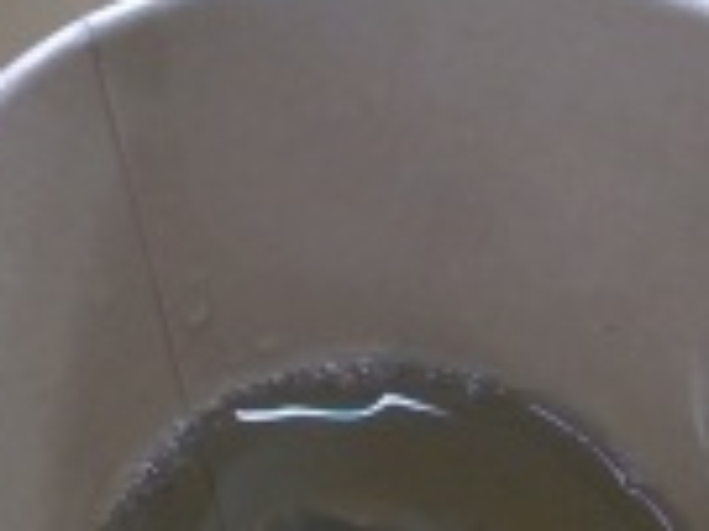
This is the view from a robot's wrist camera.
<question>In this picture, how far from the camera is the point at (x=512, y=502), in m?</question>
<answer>0.151 metres, roughly.</answer>
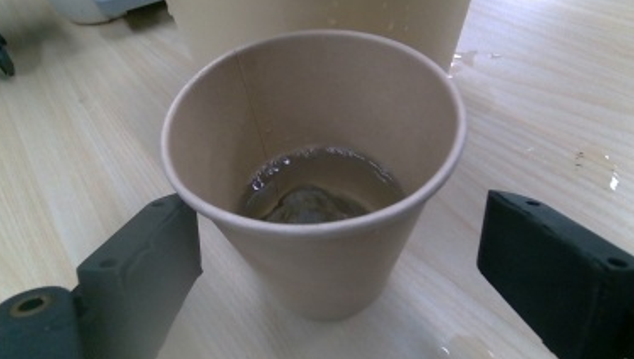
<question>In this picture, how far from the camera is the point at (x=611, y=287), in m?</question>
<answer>0.064 metres, roughly.</answer>
